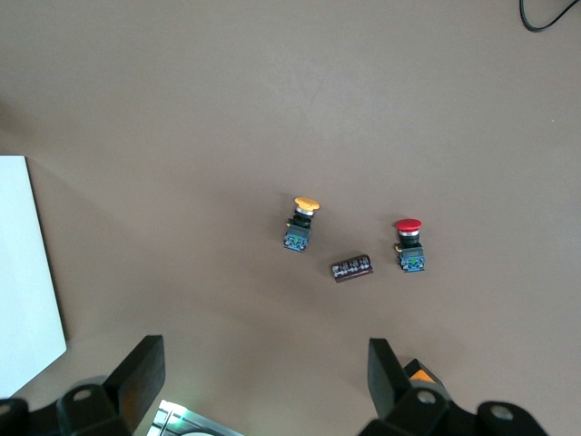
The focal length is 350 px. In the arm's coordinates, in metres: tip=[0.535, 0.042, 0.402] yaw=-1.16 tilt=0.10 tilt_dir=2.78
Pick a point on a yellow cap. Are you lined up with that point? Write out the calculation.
Yellow cap: pixel (305, 203)
Spot straight below the gripper: (300, 212)
Offset right in the picture ≈ 0.008 m
Offset up in the picture ≈ 0.014 m
Picture right, in the arm's axes = (cos(yaw), sin(yaw)) = (cos(-1.16), sin(-1.16)) = (0.399, -0.917)
Picture up, in the arm's axes = (-sin(yaw), cos(yaw)) = (0.917, 0.399)
Move = offset right × picture right + offset up × picture up = 0.008 × (0.399, -0.917) + 0.014 × (0.917, 0.399) = (0.016, -0.002) m
New position = tip + move = (0.535, 0.042) + (0.016, -0.002) = (0.551, 0.040) m
Length of the move = √(0.016² + (-0.002)²) = 0.016 m
Lined up (within 0.02 m)? 0.016 < 0.02, so yes
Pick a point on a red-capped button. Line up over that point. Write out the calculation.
Red-capped button: pixel (408, 224)
Spot straight below the gripper: (300, 212)
Offset right in the picture ≈ 0.165 m
Offset up in the picture ≈ -0.019 m
Picture right, in the arm's axes = (cos(yaw), sin(yaw)) = (cos(-1.16), sin(-1.16)) = (0.399, -0.917)
Picture up, in the arm's axes = (-sin(yaw), cos(yaw)) = (0.917, 0.399)
Move = offset right × picture right + offset up × picture up = 0.165 × (0.399, -0.917) + (-0.019) × (0.917, 0.399) = (0.048, -0.159) m
New position = tip + move = (0.535, 0.042) + (0.048, -0.159) = (0.583, -0.117) m
Length of the move = √(0.048² + (-0.159)²) = 0.166 m
Lined up before moving (within 0.02 m)? 0.166 ≥ 0.02, so no
